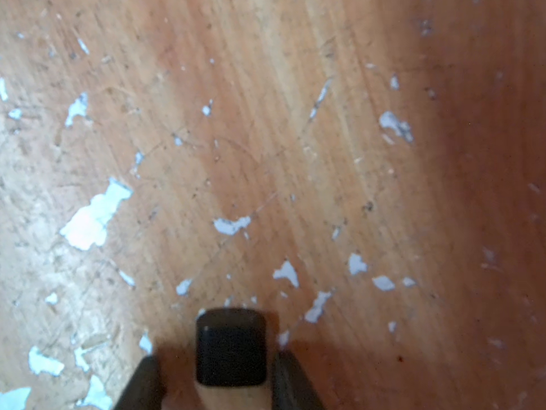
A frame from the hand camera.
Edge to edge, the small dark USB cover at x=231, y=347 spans 2 cm.
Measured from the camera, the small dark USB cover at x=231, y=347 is 9 cm away.
